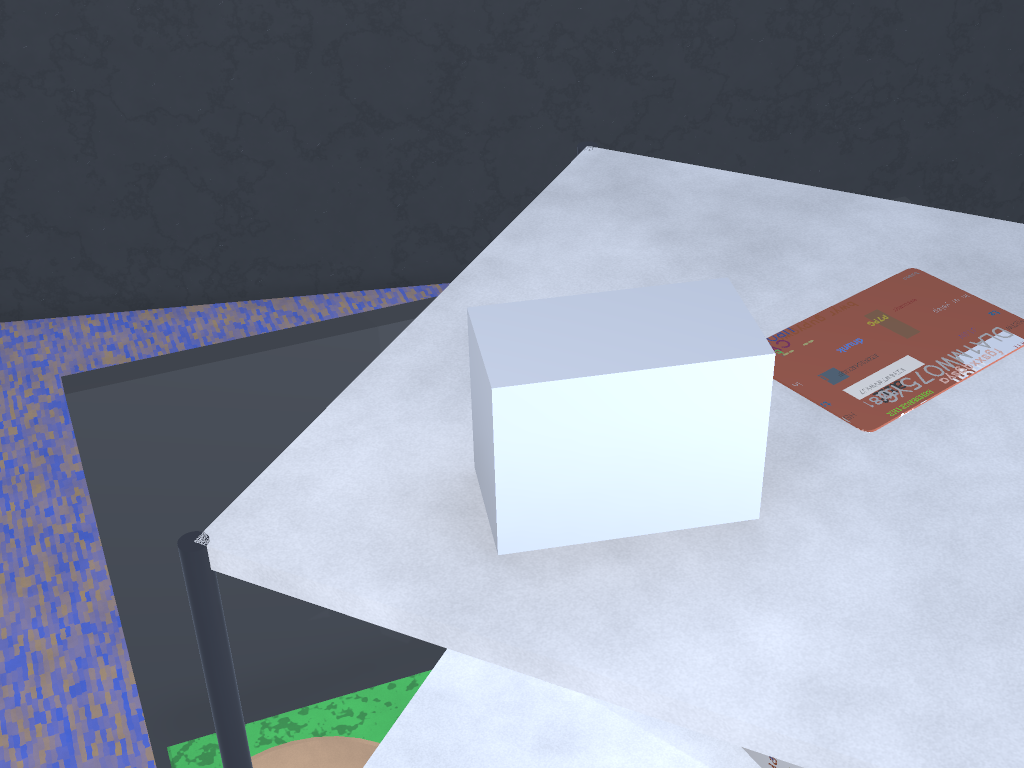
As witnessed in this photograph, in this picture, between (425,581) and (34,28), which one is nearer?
(425,581)

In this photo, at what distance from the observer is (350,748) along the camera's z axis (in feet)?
2.825

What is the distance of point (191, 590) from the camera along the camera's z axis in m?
0.380

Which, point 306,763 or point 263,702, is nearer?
point 306,763

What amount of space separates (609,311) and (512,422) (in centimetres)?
4.3

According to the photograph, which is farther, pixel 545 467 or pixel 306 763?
pixel 306 763

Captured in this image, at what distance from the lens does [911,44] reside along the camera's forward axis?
2.992m

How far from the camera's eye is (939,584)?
35.5 cm

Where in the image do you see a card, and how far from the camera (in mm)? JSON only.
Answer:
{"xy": [892, 348], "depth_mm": 443}

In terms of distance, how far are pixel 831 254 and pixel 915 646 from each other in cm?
19.1

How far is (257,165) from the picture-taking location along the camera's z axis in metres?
2.945

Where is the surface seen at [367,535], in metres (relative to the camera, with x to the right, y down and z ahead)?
(-0.038, 0.040, 0.375)

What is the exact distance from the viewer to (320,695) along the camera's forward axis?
1.014 m

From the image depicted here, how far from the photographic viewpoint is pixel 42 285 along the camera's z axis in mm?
3032

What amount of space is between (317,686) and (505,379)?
71.5 cm

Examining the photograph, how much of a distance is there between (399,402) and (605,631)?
11.4 centimetres

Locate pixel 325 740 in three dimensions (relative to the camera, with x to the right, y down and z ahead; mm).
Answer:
(-114, 217, 860)

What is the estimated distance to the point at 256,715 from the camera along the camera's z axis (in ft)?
3.284
